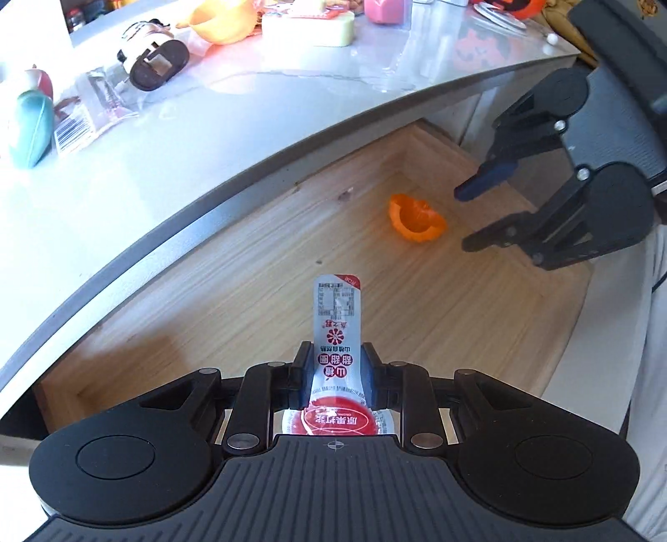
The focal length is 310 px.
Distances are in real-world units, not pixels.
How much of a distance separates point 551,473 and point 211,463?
7.0 centimetres

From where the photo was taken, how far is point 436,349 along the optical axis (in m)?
0.254

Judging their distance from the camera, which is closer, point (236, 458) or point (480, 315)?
point (236, 458)

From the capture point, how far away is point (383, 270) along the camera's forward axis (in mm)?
282

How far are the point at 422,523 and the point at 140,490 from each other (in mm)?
51

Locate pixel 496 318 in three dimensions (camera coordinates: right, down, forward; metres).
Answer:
(0.157, 0.046, 0.272)

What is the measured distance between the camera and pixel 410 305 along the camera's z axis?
0.270 metres

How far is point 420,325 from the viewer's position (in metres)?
0.263

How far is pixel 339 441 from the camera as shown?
5.9 cm

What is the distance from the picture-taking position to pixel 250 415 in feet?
0.224

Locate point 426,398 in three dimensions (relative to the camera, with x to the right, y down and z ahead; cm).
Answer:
(2.4, 3.5, 7.7)

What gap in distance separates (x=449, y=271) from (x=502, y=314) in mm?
72

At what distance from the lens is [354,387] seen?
0.374ft

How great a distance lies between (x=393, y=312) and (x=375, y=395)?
174mm

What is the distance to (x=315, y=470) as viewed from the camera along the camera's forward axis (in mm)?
50

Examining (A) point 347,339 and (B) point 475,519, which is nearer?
(B) point 475,519

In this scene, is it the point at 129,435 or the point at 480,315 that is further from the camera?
the point at 480,315

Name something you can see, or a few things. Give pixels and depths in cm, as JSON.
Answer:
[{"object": "sachet", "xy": [337, 334], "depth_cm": 12.5}]
